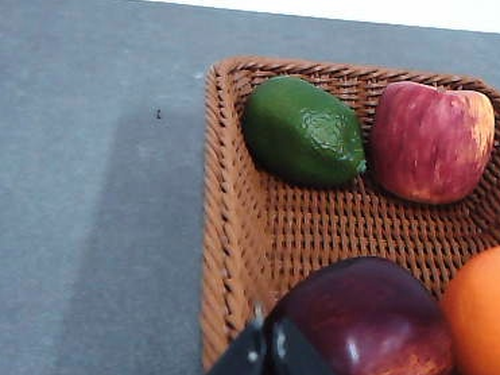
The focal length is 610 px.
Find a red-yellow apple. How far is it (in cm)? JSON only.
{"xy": [433, 132], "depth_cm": 33.5}
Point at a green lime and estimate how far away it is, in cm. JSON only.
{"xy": [303, 135], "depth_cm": 34.8}
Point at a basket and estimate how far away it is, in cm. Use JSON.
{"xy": [271, 229], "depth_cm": 33.6}
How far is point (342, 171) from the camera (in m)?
0.35
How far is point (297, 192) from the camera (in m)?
0.37
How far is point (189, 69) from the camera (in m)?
0.54
